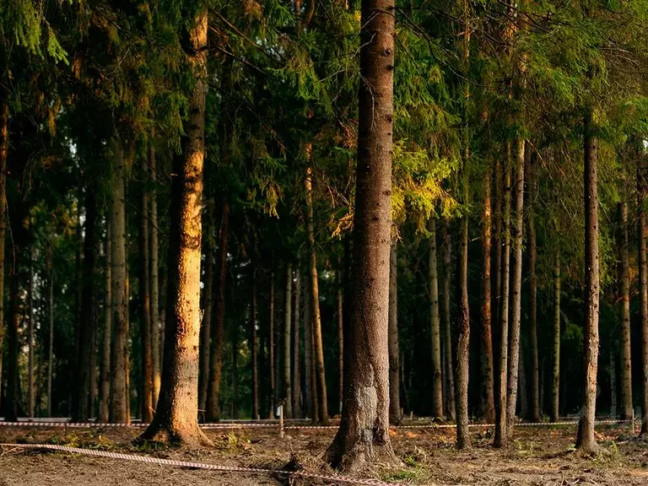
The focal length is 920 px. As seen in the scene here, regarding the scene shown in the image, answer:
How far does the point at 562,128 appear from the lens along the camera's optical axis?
13.0 m

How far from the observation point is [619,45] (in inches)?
466

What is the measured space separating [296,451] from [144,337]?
30.9 ft

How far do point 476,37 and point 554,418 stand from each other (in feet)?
42.9

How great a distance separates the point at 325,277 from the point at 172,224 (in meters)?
23.7

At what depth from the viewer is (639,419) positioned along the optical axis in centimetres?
2469

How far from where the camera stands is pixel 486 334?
50.4 ft

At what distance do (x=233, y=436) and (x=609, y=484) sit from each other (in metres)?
5.21

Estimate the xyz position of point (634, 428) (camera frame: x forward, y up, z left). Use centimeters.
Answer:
(1976, -404, -678)

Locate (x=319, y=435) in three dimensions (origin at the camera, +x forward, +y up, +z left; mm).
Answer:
(18085, -3790, 90)

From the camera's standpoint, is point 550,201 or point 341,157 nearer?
point 341,157

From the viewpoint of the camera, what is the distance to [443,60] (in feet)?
41.3

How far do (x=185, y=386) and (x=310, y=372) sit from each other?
45.7 feet

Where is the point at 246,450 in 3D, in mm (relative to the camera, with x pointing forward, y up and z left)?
(12529, -2823, 1046)

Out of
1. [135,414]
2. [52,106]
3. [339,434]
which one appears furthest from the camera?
[135,414]

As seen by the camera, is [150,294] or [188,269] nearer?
[188,269]

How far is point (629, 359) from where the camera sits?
18.2m

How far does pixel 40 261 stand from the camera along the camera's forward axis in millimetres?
28227

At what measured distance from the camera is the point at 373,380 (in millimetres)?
10025

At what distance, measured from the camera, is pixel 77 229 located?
3190 centimetres

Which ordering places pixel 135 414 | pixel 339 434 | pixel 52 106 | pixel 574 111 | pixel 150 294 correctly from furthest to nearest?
pixel 135 414, pixel 150 294, pixel 52 106, pixel 574 111, pixel 339 434

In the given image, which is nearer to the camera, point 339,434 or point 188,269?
point 339,434

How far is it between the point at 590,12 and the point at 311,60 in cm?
391
